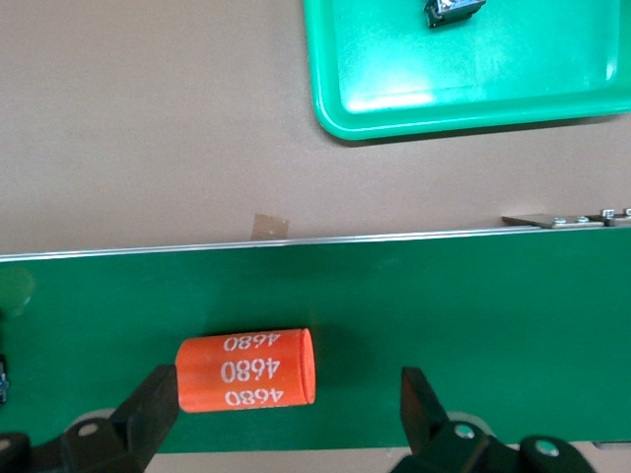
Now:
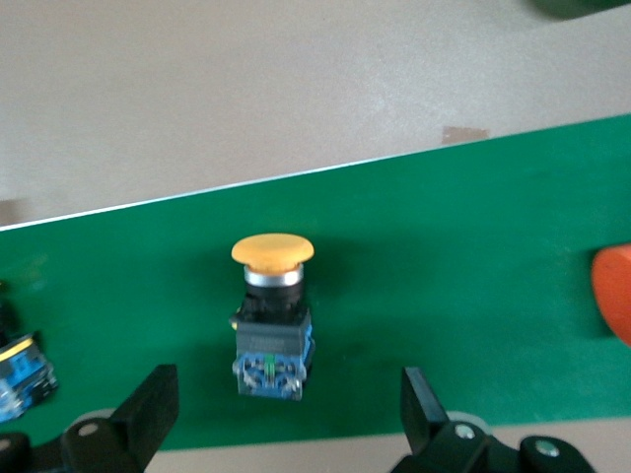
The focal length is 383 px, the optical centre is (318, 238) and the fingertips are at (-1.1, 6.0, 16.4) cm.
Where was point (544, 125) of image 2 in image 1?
[329, 222]
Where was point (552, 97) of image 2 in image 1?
[335, 201]
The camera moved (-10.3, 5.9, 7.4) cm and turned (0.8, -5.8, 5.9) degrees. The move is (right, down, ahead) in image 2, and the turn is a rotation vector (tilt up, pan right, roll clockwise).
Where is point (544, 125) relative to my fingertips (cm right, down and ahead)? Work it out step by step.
Same point in image 1: (329, 222)
Lens distortion: small
With the camera's turn undone = (329, 222) rotated by (-0.8, 5.8, -5.9) degrees = (367, 224)
Parallax in x = 367 - 544 = -177 px
Pixels from centre = 367 - 318 = 49 px
Depth = (focal length * move right - pixels from centre * move ahead) / parallax = (383 * (-10.3) - 49 * 7.4) / (-177) = (-3944.9 - 362.6) / (-177) = -4307.5 / (-177) = 24.3 cm
Right of the camera ~ 14.6 cm
Down from the camera ~ -7.2 cm
From the fingertips = (right, down, depth) - fingertips = (14.6, -7.2, 24.3) - (-1.1, 6.0, 16.4) = (15.7, -13.2, 7.9) cm
Between the fingers? no
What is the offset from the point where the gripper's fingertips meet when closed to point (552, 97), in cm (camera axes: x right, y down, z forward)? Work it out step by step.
Same point in image 1: (335, 201)
Lens distortion: small
With the camera's turn undone = (335, 201) rotated by (-0.8, 5.8, -5.9) degrees = (370, 203)
Parallax in x = 370 - 552 = -182 px
Pixels from centre = 370 - 318 = 52 px
Depth = (focal length * move right - pixels from centre * move ahead) / parallax = (383 * (-10.3) - 52 * 7.4) / (-182) = (-3944.9 - 384.8) / (-182) = -4329.7 / (-182) = 23.8 cm
Right of the camera ~ 14.8 cm
Down from the camera ~ -8.9 cm
From the fingertips = (right, down, depth) - fingertips = (14.8, -8.9, 23.8) - (-1.1, 6.0, 16.4) = (15.9, -14.9, 7.4) cm
Between the fingers? no
